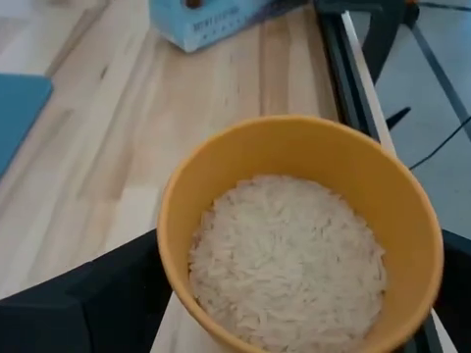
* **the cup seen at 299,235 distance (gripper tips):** 0.006 metres
